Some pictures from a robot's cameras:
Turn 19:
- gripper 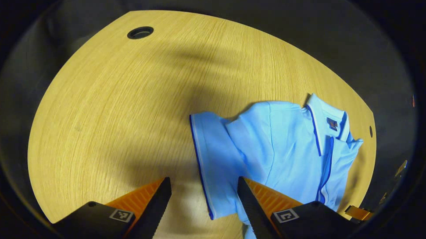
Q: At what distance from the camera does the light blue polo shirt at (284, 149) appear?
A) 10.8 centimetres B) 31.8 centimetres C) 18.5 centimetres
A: C
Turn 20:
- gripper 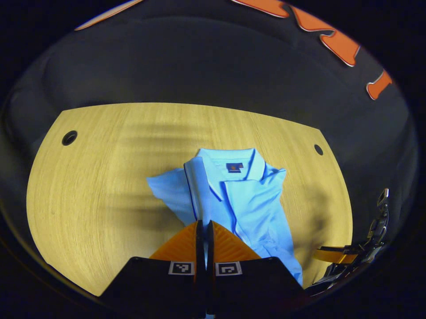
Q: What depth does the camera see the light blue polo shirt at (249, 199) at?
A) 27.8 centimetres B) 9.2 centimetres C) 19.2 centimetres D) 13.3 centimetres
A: A
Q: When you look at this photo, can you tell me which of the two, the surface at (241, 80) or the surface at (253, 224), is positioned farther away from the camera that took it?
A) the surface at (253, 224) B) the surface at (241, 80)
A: B
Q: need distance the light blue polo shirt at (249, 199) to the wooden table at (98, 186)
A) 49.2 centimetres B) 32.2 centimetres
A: B
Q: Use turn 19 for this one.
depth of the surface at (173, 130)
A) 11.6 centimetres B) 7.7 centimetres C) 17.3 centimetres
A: C
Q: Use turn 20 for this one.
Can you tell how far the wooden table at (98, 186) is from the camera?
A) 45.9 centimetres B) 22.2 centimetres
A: B
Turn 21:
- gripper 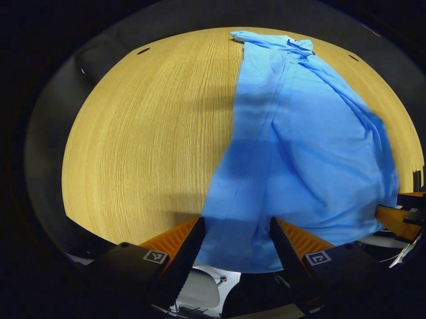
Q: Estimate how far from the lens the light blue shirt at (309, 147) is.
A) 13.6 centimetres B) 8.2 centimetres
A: A
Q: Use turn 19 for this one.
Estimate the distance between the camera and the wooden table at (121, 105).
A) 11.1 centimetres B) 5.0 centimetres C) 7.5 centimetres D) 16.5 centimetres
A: D
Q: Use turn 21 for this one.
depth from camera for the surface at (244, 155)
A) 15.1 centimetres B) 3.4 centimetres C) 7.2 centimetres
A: A
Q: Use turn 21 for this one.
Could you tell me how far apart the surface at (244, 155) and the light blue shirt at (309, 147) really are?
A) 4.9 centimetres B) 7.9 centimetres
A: B
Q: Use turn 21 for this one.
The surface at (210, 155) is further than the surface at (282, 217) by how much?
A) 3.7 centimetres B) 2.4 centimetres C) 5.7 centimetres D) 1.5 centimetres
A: A
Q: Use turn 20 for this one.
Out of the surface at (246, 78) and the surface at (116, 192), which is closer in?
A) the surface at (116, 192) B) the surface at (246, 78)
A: A
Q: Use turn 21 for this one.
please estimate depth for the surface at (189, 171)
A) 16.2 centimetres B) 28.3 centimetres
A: A
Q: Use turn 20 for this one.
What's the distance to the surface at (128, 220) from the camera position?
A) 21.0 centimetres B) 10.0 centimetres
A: A
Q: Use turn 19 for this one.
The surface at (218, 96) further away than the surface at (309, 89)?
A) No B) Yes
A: A
